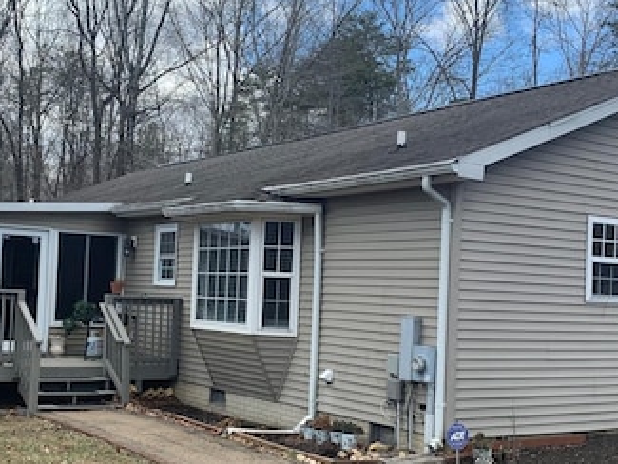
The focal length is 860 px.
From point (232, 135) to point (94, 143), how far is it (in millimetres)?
4756

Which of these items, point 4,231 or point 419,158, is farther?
point 4,231

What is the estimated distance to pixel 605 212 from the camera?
9832 millimetres

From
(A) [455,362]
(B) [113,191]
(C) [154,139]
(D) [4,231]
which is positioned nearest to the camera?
(A) [455,362]

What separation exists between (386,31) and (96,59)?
32.4 ft

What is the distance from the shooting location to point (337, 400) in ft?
32.5

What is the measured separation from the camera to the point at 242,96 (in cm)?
2920

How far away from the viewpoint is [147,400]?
12494 millimetres

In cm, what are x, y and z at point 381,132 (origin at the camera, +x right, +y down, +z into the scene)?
(109, -150, 1315)

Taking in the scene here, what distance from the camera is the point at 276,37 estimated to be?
28.8m

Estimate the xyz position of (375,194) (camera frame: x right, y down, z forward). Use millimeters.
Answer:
(743, -407, 9675)

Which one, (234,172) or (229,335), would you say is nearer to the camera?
(229,335)

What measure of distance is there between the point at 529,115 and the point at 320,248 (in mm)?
2835

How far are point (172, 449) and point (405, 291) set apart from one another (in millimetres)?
3002

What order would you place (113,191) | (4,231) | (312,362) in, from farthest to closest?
(113,191) → (4,231) → (312,362)

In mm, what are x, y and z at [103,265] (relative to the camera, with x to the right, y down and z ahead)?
(-3379, 553, 14082)

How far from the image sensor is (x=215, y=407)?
11.9m

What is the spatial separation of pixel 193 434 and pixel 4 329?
12.0ft

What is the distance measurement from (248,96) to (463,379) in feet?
70.9

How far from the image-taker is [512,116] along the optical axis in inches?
399

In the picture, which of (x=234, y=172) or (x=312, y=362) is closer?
(x=312, y=362)

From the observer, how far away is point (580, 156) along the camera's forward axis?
9.66 metres

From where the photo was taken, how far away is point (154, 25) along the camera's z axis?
2929 centimetres
